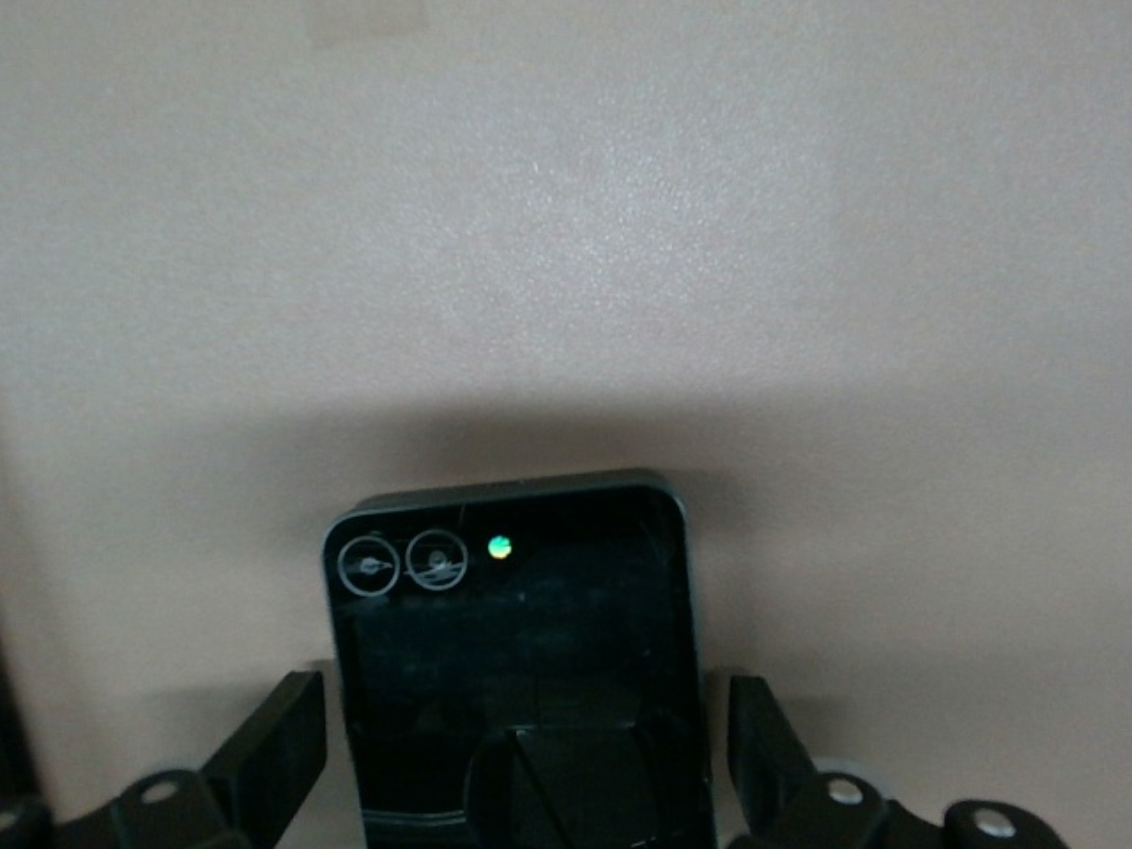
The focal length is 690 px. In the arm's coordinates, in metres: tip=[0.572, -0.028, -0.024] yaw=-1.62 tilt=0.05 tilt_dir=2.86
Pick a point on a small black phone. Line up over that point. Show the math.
Small black phone: pixel (513, 618)
Where the gripper would land: (528, 691)
Error right in the image ≈ 0.000 m
Error up in the image ≈ 0.030 m
Image right, in the arm's axes = (cos(yaw), sin(yaw)) = (cos(-1.62), sin(-1.62)) = (-0.049, -0.999)
Image up, in the arm's axes = (-sin(yaw), cos(yaw)) = (0.999, -0.049)
Move = error right × image right + error up × image up = 0.000 × (-0.049, -0.999) + 0.030 × (0.999, -0.049) = (0.030, -0.001) m
New position = tip + move = (0.572, -0.028) + (0.030, -0.001) = (0.602, -0.029) m
Length of the move = √(0.030² + (-0.001)²) = 0.030 m
Lined up before the move (within 0.02 m)? 0.030 ≥ 0.02, so no
